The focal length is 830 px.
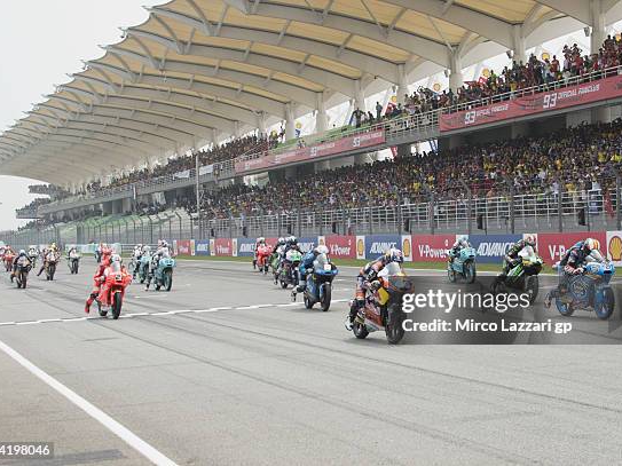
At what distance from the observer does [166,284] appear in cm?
2472

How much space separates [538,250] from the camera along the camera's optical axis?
24715mm

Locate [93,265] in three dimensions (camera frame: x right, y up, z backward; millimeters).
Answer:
(-13093, -1930, -50451)

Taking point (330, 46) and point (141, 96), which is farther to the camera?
point (141, 96)

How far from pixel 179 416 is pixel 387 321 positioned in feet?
15.1

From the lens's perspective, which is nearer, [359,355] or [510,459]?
[510,459]

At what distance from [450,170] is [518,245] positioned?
844 inches

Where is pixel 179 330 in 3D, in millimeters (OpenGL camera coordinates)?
(-2162, -1599, -13742)

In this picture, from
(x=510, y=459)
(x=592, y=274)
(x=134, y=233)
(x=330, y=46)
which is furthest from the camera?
(x=134, y=233)

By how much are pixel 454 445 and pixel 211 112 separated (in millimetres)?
66875

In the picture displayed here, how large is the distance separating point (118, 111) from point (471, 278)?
56.2 metres

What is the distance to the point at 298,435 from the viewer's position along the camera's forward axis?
598 centimetres

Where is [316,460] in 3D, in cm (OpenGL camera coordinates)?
(4, -144, -528)

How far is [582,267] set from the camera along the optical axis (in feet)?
41.0

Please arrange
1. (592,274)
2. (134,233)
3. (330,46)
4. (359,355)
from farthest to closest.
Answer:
1. (134,233)
2. (330,46)
3. (592,274)
4. (359,355)

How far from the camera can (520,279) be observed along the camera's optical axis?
14525 millimetres

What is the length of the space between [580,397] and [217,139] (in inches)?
2841

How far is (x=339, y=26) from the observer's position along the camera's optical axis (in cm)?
4245

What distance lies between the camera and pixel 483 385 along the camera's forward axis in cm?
765

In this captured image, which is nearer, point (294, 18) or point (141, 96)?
point (294, 18)

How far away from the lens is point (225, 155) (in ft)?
224

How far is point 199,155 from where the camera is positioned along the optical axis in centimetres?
7468

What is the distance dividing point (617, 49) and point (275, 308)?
61.8ft
